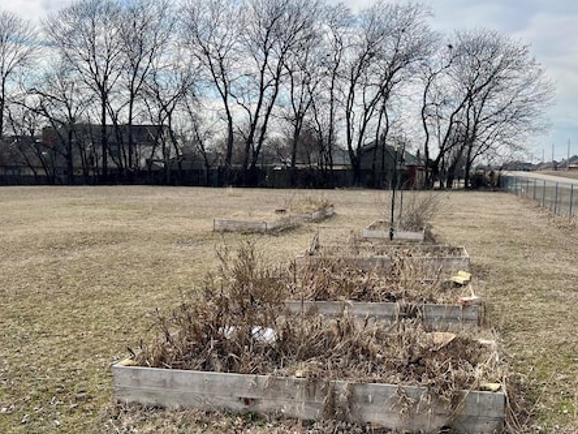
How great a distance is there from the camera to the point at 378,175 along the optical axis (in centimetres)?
3472

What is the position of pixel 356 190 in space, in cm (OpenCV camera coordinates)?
(435, -168, 3217)

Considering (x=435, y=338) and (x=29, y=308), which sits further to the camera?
(x=29, y=308)

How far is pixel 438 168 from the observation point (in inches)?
1388

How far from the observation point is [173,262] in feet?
26.0

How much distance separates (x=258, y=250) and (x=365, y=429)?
6021 mm

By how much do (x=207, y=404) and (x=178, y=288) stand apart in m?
3.26

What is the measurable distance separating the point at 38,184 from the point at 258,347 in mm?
38048

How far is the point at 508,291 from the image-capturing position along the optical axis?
6.00 meters

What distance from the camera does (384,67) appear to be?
3401 cm

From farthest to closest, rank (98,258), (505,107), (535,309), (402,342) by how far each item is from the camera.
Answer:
(505,107) → (98,258) → (535,309) → (402,342)

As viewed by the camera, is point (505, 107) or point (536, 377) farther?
point (505, 107)

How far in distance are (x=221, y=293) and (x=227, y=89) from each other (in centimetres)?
3258

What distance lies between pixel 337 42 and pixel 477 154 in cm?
1254

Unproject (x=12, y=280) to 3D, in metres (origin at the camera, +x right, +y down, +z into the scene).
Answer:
(-3.61, 0.83, 6.78)

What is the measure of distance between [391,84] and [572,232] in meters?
24.9

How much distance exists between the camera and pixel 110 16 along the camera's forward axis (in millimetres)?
35188

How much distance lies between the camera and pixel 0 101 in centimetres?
3605

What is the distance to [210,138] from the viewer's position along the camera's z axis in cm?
3805

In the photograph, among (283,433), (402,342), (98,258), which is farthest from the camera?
(98,258)

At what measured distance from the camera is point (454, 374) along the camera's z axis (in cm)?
290

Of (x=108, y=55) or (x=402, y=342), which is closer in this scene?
(x=402, y=342)

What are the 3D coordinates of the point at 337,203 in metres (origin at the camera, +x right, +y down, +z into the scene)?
(2.05, -0.54, 20.82)
